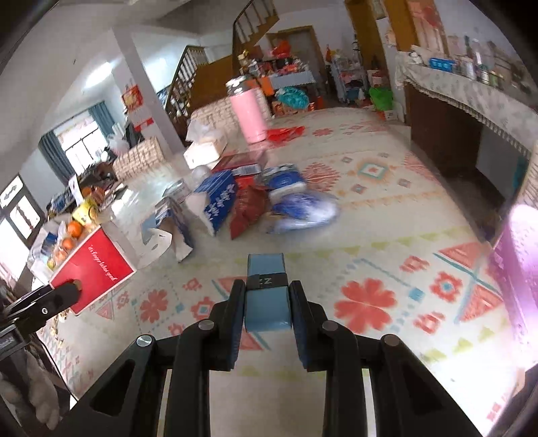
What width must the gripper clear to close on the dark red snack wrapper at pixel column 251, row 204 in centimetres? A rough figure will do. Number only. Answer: 4
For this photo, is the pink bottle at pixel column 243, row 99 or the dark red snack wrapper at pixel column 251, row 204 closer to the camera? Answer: dark red snack wrapper
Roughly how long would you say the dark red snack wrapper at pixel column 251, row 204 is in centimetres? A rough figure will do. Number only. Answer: 6
